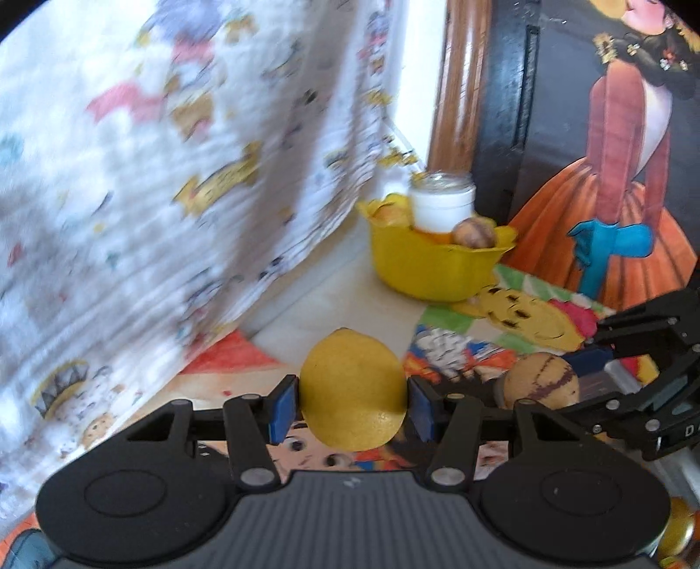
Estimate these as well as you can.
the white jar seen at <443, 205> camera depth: 35.9 cm
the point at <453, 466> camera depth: 6.3 cm
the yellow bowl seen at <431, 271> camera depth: 37.3 cm
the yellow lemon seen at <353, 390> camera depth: 13.8 cm
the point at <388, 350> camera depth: 15.7 cm
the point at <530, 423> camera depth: 7.9 cm
